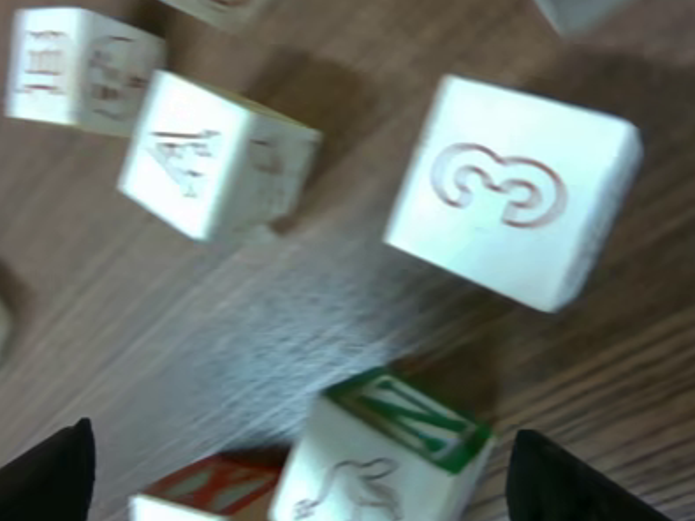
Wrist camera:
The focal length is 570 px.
Estimate the camera's range to the spot at [222, 53]. (in inches) 6.3
Between the spot at [204, 491] and the spot at [384, 437], which is further from where the shot was taken? spot at [204, 491]
Relative to the spot at [502, 13], how far back does the spot at [150, 342] sit? (in inches) 2.2
How far away from the viewer does the spot at [528, 439] sit? (in inches) 3.6
So how far away from us is the spot at [409, 296] in this picture? (in inches) 5.4
Length of the straight line joining the spot at [409, 296] and the spot at [204, 491]? (in inches) 2.8
